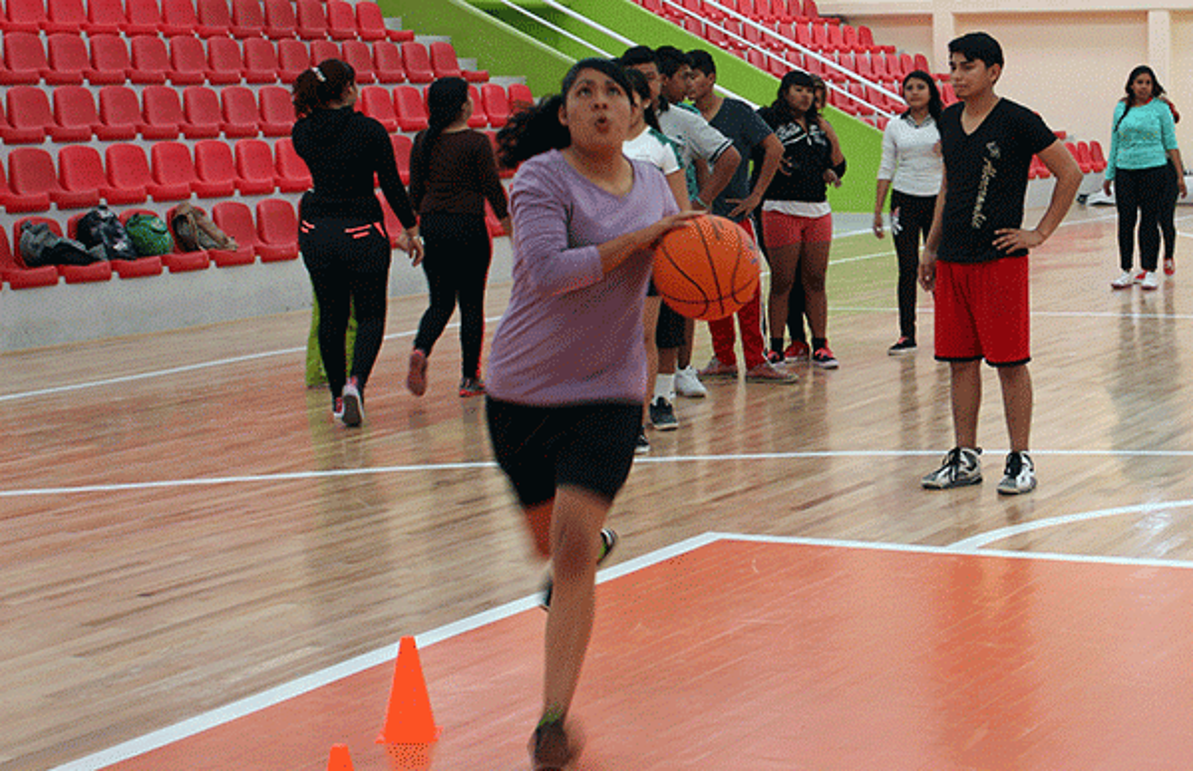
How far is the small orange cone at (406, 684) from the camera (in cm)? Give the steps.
Opposite edges: (412, 636), (387, 744)
Real size ≈ 24.2 cm
Size in the image = √((412 - 387)² + (744 - 636)²) = 111 px
Focal length ≈ 1510 px
Distance from the camera = focal length × real size / size in the image = 1510 × 24.2 / 111 = 329.2 cm
